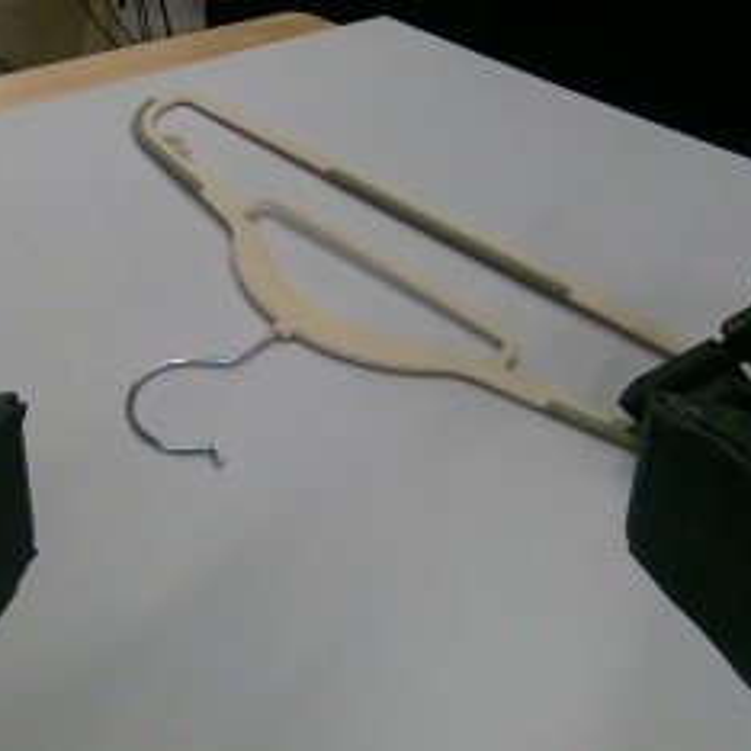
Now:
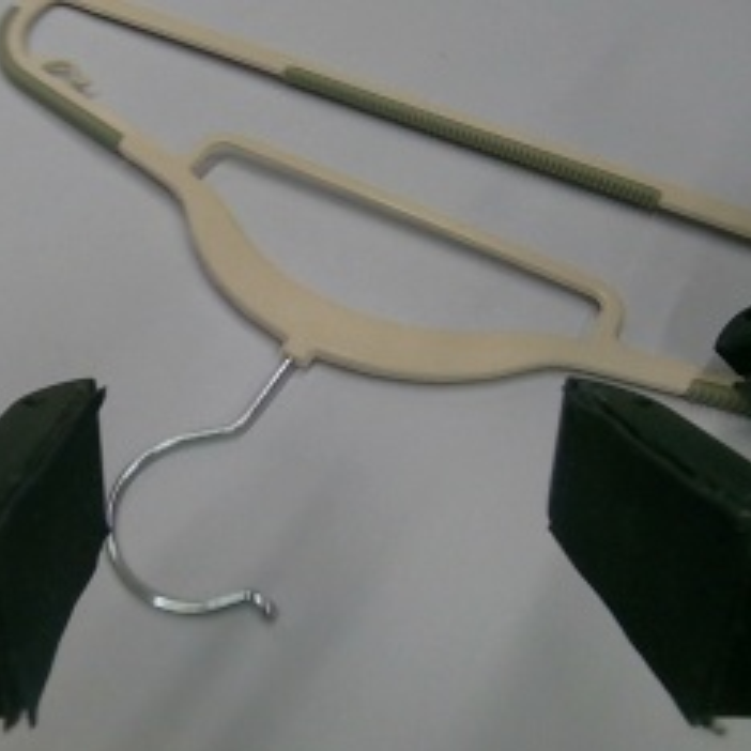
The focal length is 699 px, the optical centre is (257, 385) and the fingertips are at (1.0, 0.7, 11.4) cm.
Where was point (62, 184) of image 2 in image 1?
[158, 210]
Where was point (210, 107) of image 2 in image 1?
[270, 182]
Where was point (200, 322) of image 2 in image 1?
[224, 303]
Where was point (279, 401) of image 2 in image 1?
[262, 356]
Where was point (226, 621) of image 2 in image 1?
[189, 460]
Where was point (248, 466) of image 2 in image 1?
[230, 388]
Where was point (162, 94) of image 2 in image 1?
[237, 167]
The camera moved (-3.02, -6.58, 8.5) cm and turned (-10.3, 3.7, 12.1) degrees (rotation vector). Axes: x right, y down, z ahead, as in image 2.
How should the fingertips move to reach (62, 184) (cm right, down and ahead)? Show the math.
Same point in image 1: (158, 210)
Lens distortion: small
With the camera's turn undone = (158, 210) rotated by (10.3, -3.7, -12.1) degrees = (53, 98)
Disparity in y = 98 - 184 = -86 px
Pixels from centre = 98 - 385 = -287 px
Depth = (focal length * move down - pixels from centre * move ahead) / disparity = (699 * (-6.58) - (-287) * 8.5) / (-86) = (-4599.42 - (-2439.5)) / (-86) = -2159.92 / (-86) = 25.1 cm
Right of the camera = (x - centre x) * depth / focal length = (62 - 257) * 25.1 / 699 = -7.0 cm
Down from the camera = (y - centre y) * depth / focal length = (184 - 385) * 25.1 / 699 = -7.2 cm
Offset = (right, down, depth) - fingertips = (-7.0, -7.2, 25.1) - (1.0, 0.7, 11.4) = (-8.0, -7.9, 13.7) cm
Between the fingers? no
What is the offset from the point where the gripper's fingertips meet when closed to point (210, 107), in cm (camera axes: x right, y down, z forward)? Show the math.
Same point in image 1: (270, 182)
Lens distortion: small
With the camera's turn undone = (270, 182) rotated by (10.3, -3.7, -12.1) degrees = (164, 44)
Disparity in y = 44 - 107 = -63 px
Pixels from centre = 44 - 385 = -341 px
Depth = (focal length * move down - pixels from centre * move ahead) / disparity = (699 * (-6.58) - (-341) * 8.5) / (-63) = (-4599.42 - (-2898.5)) / (-63) = -1700.92 / (-63) = 27.0 cm
Right of the camera = (x - centre x) * depth / focal length = (210 - 257) * 27.0 / 699 = -1.8 cm
Down from the camera = (y - centre y) * depth / focal length = (107 - 385) * 27.0 / 699 = -10.7 cm
Offset = (right, down, depth) - fingertips = (-1.8, -10.7, 27.0) - (1.0, 0.7, 11.4) = (-2.8, -11.4, 15.6) cm
Between the fingers? no
